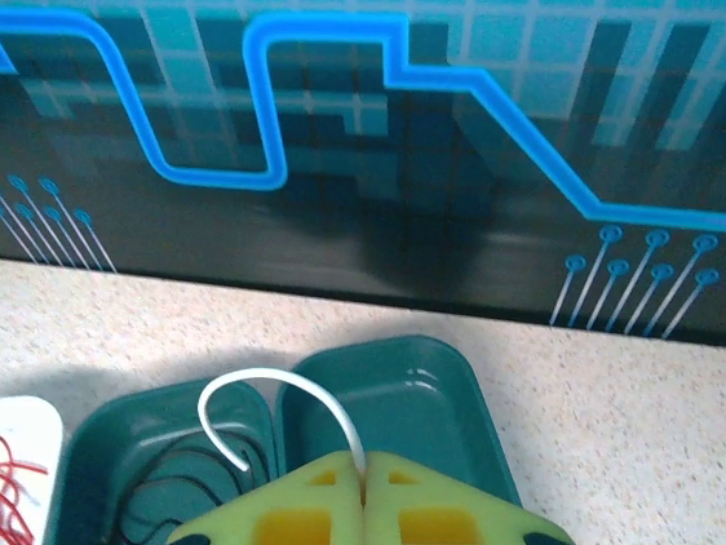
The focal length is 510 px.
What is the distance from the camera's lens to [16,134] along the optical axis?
46.4 cm

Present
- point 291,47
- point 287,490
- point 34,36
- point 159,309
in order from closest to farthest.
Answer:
point 287,490 < point 291,47 < point 34,36 < point 159,309

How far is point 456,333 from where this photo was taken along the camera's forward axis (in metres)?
0.516

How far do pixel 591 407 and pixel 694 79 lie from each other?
0.917ft

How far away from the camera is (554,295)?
49.4 cm

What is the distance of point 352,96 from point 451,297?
0.774ft

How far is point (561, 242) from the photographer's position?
44.2cm

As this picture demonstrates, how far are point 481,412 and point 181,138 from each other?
337mm

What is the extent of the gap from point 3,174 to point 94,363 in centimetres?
21.3

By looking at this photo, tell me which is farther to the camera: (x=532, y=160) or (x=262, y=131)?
(x=262, y=131)

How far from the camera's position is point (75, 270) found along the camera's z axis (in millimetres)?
601

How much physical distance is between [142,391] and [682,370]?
0.493m

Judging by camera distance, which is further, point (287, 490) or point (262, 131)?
point (262, 131)

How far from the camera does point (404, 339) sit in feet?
1.433

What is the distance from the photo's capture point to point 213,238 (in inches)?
20.57

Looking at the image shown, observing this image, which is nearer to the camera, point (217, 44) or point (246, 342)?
point (217, 44)

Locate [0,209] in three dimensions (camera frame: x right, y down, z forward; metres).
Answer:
(-0.400, -0.069, 0.551)

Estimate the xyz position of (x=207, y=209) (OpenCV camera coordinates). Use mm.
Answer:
(-152, -61, 494)

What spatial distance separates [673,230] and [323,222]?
296 mm

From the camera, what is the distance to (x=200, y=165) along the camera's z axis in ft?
1.486

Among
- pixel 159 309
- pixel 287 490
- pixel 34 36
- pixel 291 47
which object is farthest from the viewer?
pixel 159 309

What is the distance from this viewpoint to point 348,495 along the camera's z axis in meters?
0.072

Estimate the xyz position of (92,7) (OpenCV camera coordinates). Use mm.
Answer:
(-193, -189, 361)
